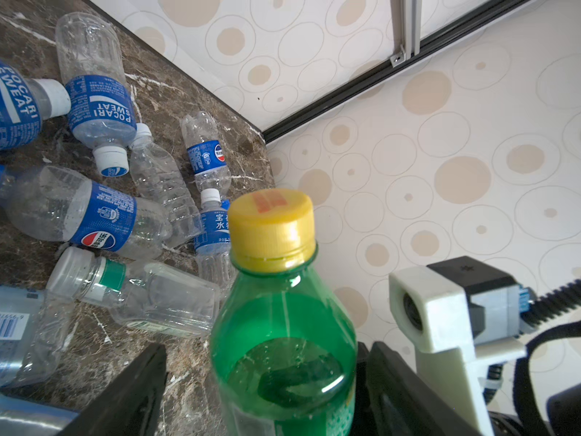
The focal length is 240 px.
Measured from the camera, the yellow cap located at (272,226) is 3.0 inches away.
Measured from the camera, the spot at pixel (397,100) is 26.6 inches away.
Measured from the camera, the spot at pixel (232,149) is 22.0 inches away.
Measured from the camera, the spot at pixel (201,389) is 12.0 inches away.
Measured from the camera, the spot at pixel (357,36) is 22.5 inches away.
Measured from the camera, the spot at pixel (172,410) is 10.4 inches away.
